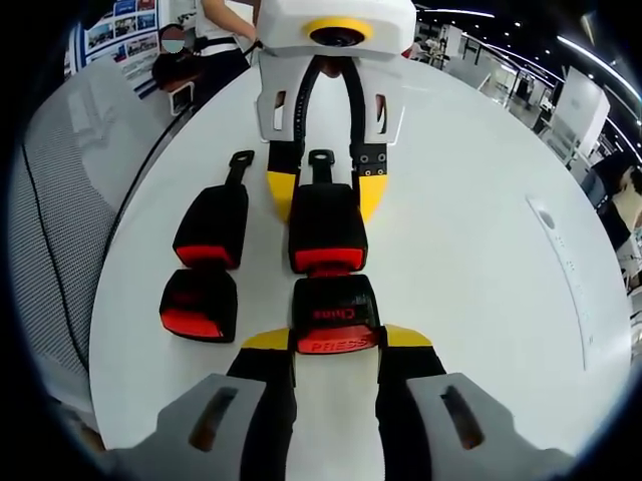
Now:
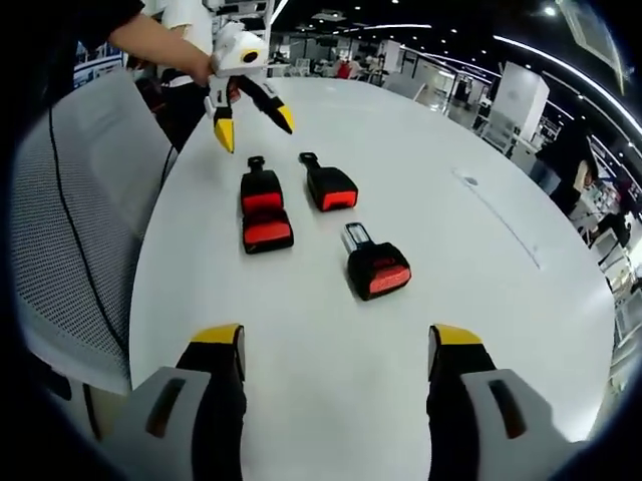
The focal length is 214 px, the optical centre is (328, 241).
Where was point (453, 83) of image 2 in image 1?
[515, 80]
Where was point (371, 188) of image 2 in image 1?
[410, 226]
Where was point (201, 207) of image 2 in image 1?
[155, 234]
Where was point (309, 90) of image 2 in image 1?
hidden
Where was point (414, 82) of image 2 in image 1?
[477, 69]
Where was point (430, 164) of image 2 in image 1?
[502, 183]
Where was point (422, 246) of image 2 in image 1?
[461, 359]
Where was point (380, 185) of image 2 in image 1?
[427, 220]
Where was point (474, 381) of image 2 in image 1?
on the gripper
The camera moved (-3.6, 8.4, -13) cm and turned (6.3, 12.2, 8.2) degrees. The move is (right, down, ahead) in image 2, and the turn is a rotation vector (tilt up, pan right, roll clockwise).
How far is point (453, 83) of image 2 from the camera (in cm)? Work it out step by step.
Same point in image 1: (515, 80)
Lens distortion: too large to triangulate
Depth by eye ≈ 327.4 cm
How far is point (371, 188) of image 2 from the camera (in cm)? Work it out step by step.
Same point in image 1: (410, 226)
Lens distortion: small
With the camera's turn undone = (410, 226) rotated by (-6.3, -12.2, -8.2) degrees = (360, 242)
Shift in y = 242 - 188 = 54 px
Pixels from centre = 242 - 241 = 1 px
Depth = (focal length × move down - pixels from centre × move ahead) / shift = (214 × 8.4 - 1 × (-13)) / 54 = (1797.6 - (-13)) / 54 = 1810.6 / 54 = 33.5 cm
